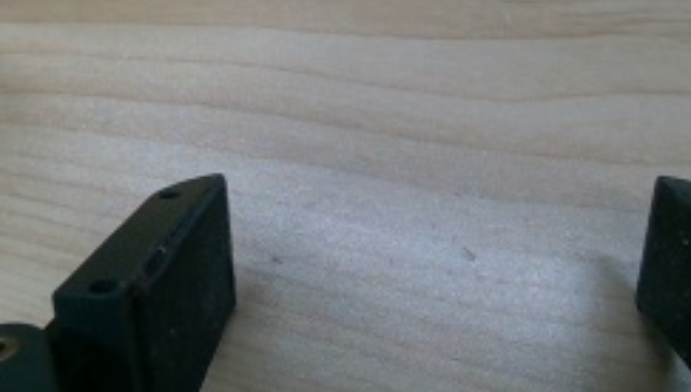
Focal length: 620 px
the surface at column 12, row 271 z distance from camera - 4 in.
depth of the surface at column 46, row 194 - 5 in.
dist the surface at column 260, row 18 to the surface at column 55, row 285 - 3 in.
